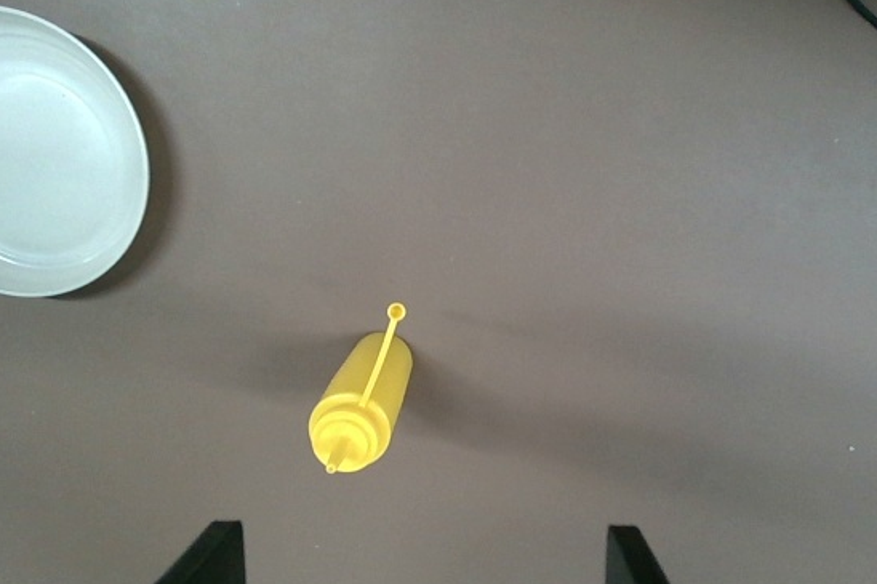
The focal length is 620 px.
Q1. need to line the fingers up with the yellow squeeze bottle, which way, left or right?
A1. Left.

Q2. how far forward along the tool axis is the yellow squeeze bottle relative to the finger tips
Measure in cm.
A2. 17.7 cm.

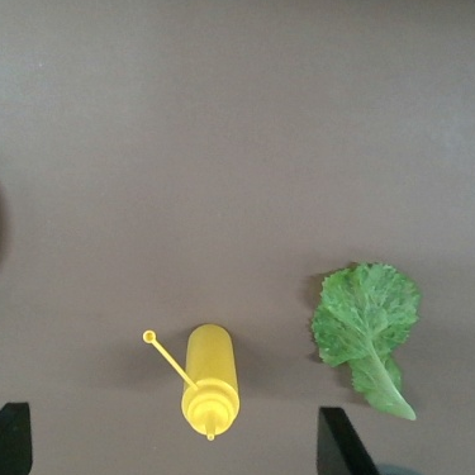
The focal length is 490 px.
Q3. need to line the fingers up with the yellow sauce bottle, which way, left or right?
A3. Right.

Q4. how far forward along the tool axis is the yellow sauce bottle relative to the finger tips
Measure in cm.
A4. 21.4 cm.

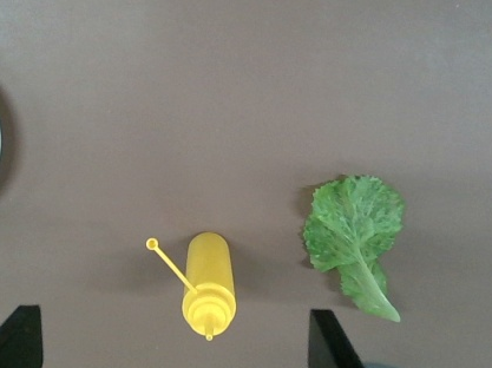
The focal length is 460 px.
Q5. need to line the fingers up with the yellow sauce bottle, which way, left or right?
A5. Right.

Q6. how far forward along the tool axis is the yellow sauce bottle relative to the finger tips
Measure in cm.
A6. 21.3 cm.

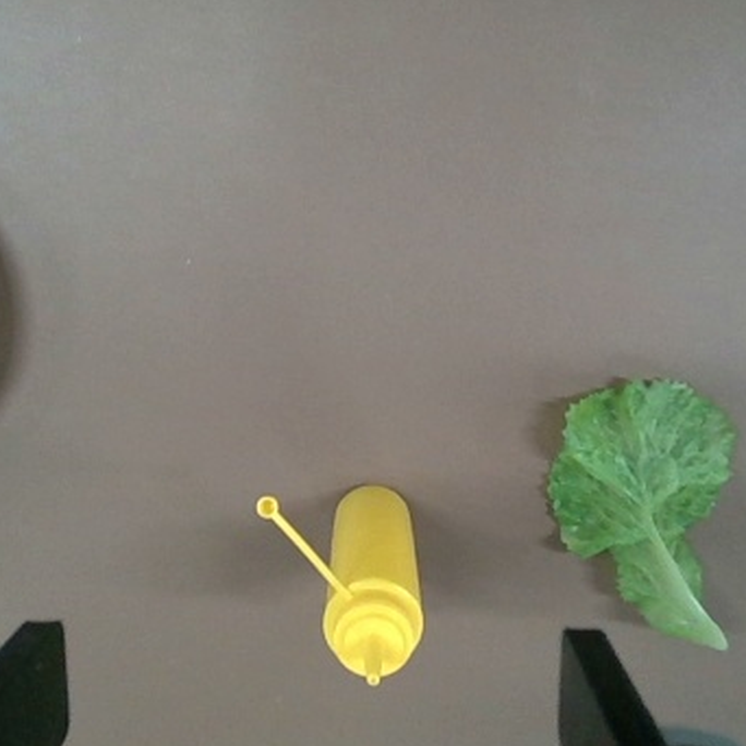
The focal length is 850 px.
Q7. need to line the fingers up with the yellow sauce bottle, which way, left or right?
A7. Right.

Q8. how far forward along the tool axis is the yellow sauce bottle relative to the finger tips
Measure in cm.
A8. 21.3 cm.

